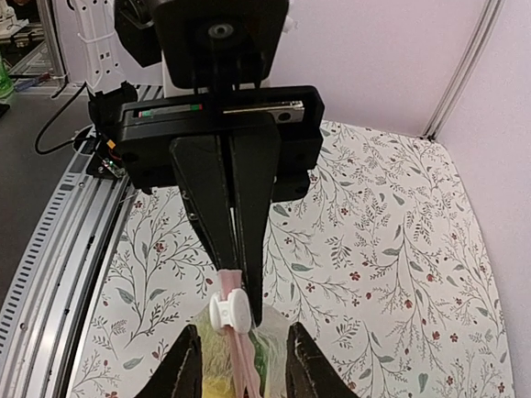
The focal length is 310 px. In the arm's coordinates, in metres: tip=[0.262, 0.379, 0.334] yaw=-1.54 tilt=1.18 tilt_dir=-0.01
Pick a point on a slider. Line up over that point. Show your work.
Slider: at (238, 308)
Where the gripper would land: (242, 335)
Error right in the image ≈ -0.002 m
Error up in the image ≈ 0.008 m
Image right, in the arm's axes = (cos(yaw), sin(yaw)) = (cos(-1.54), sin(-1.54)) = (0.031, -1.000)
Image up, in the arm's axes = (-sin(yaw), cos(yaw)) = (1.000, 0.031)
Move = error right × image right + error up × image up = -0.002 × (0.031, -1.000) + 0.008 × (1.000, 0.031) = (0.008, 0.002) m
Target = tip + move = (0.262, 0.379) + (0.008, 0.002) = (0.270, 0.381) m
Length of the move = √(0.008² + 0.002²) = 0.008 m
Lined up to begin with (within 0.02 m)? 0.008 < 0.02, so yes
